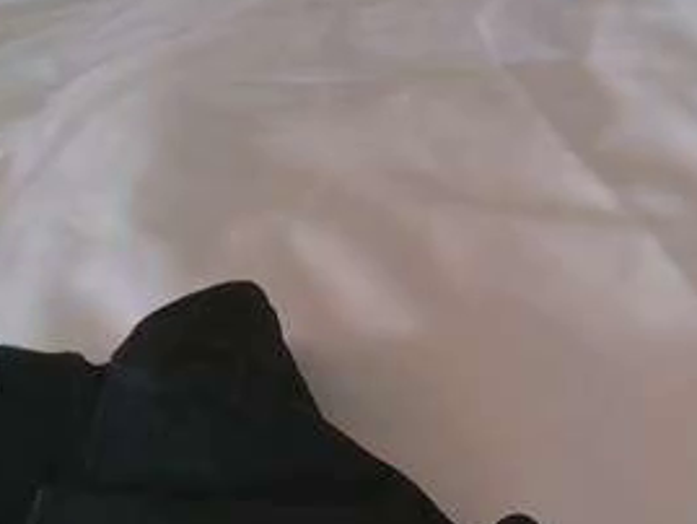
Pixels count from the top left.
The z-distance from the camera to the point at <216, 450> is eleven inches.
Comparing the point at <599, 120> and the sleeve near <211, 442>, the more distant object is the point at <599, 120>.
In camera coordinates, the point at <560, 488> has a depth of ten inches.
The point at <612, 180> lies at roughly sixteen inches from the camera.
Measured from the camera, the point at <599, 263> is fourteen inches away.
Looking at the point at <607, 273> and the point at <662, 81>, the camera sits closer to the point at <607, 273>.
